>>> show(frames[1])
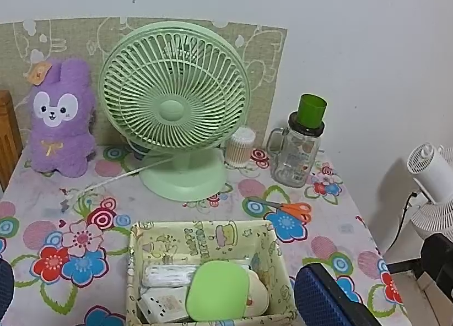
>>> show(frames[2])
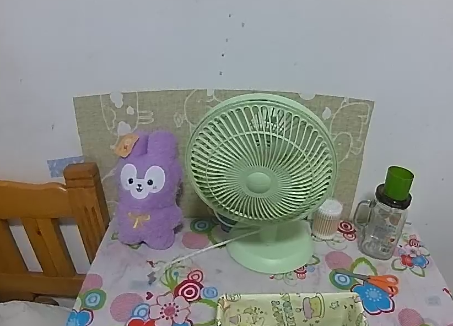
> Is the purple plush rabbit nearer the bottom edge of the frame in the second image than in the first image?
yes
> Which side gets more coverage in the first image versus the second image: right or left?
right
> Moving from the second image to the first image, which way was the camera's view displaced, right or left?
right
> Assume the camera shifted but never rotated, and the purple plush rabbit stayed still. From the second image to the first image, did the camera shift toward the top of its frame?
no
